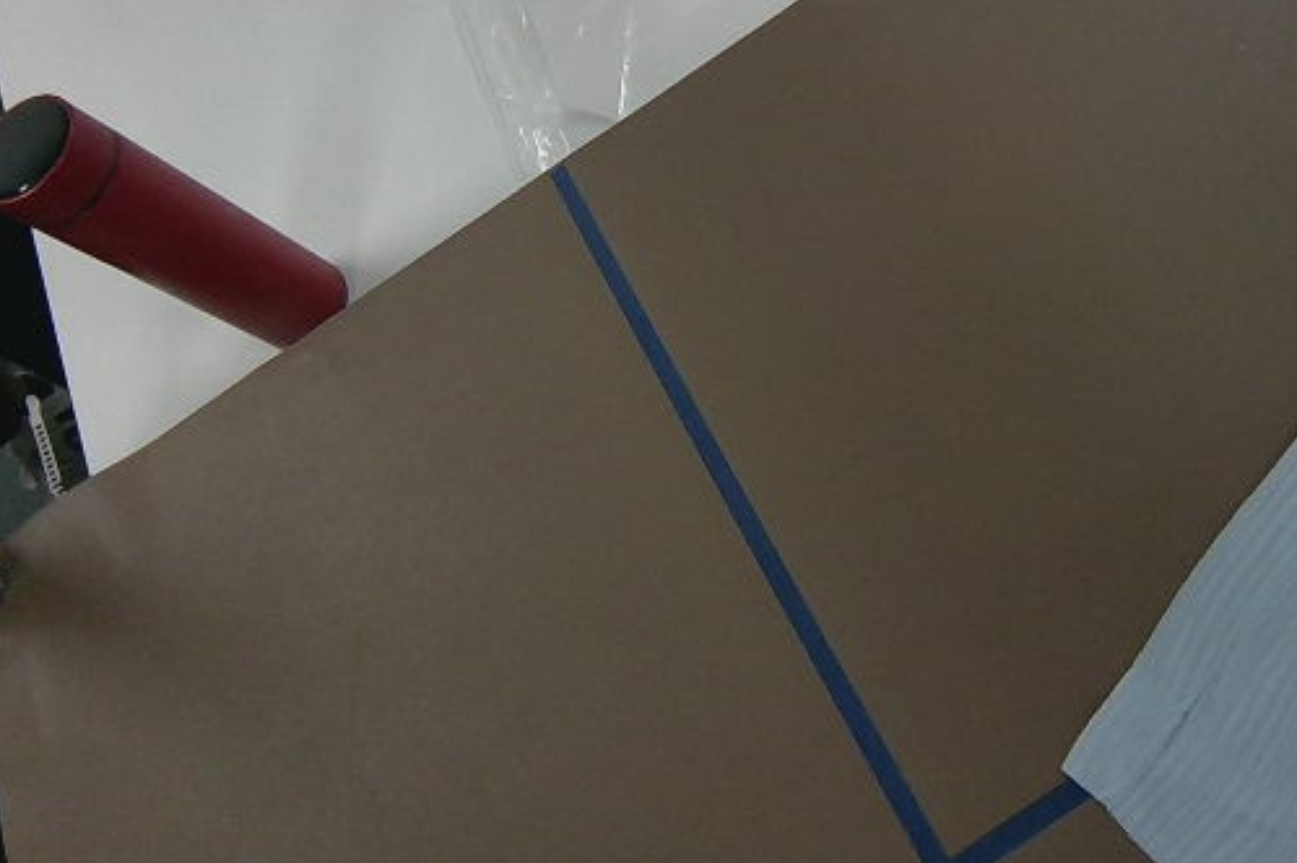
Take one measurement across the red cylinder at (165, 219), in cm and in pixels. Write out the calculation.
Actual size ≈ 6.0 cm
Edge pixels: (138, 276), (186, 178)
Size in pixels = √((186 − 138)² + (276 − 178)²) = 109 px
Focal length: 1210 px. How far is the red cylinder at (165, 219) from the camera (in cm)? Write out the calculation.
Distance from the camera = focal length × actual size / size in pixels = 1210 × 6.0 / 109 = 66.6 cm
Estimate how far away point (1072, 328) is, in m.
0.544
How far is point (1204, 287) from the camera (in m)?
0.535
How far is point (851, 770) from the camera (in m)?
0.495
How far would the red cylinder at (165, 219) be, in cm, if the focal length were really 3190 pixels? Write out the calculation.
Distance from the camera = focal length × actual size / size in pixels = 3190 × 6.0 / 109 = 175.6 cm
